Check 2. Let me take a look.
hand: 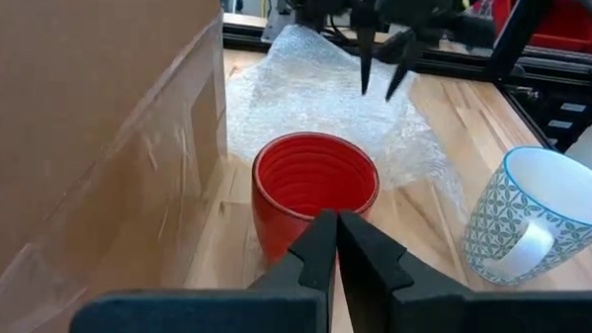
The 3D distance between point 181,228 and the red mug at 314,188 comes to 10.8 cm.
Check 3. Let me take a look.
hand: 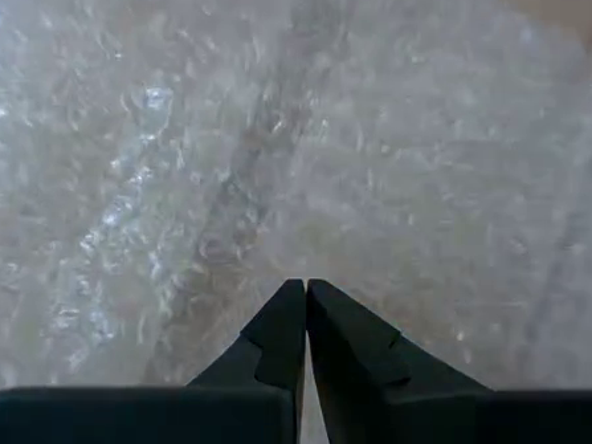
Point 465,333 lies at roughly 13.1 cm from the camera.
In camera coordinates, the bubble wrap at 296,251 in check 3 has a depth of 12.7 cm.
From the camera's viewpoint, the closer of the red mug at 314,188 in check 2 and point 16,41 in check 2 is point 16,41 in check 2.
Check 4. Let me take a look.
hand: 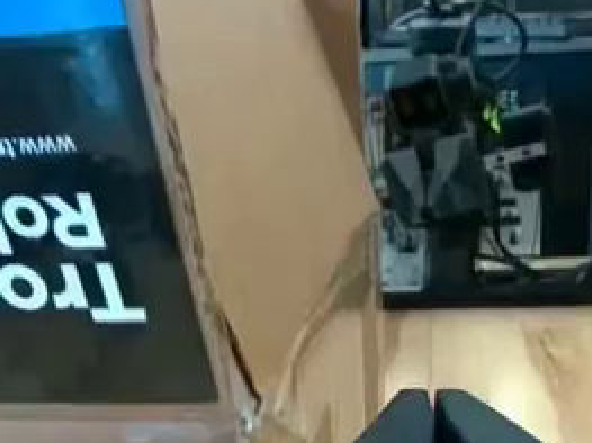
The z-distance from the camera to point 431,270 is 75.6 cm.
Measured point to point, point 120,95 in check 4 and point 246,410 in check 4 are 8.1 cm apart.
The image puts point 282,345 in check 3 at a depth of 7.0 cm.
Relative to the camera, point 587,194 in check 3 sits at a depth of 13.7 cm.
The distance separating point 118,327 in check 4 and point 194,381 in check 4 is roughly 2.2 cm.
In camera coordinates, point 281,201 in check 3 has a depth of 12.7 cm.
